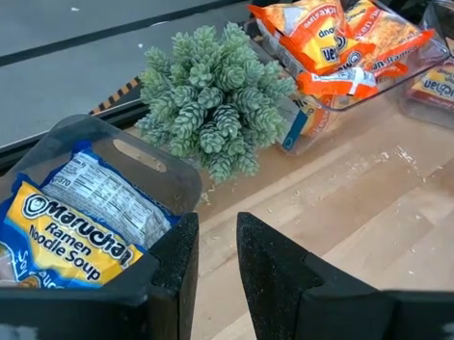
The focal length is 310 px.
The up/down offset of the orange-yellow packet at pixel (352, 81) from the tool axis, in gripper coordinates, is 32 mm up.
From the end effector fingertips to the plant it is 175 mm.
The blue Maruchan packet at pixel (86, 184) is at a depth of 279 mm.
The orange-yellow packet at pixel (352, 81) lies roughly 286 mm from the fingertips.
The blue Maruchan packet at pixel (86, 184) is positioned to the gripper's left.
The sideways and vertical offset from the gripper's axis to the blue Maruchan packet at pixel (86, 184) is 101 mm left and 52 mm down.
